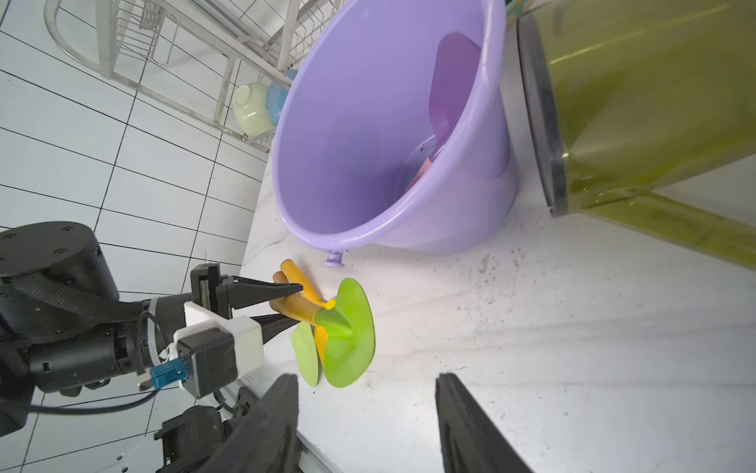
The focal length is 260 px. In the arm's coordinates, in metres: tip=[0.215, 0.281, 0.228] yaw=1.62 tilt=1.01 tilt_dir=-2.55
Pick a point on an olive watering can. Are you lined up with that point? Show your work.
Olive watering can: at (634, 101)
Spot straight below the gripper: (514, 359)
Gap right in the image ≈ 0.112 m
Gap up in the image ≈ 0.144 m
Image right, in the arm's axes = (cos(yaw), sin(yaw)) = (cos(1.62), sin(1.62)) = (-0.049, 0.999)
Image up, in the arm's axes = (-sin(yaw), cos(yaw)) = (-0.999, -0.049)
Move = gap right · image right + gap up · image up = 0.112 · (-0.049, 0.999) + 0.144 · (-0.999, -0.049) = (-0.149, 0.105) m
Goal = tip + move = (0.215, 0.281) + (-0.149, 0.105) = (0.066, 0.386) m
Length of the move = √((-0.149)² + 0.105²) = 0.182 m
Lined up (within 0.02 m)? 0.182 ≥ 0.02, so no
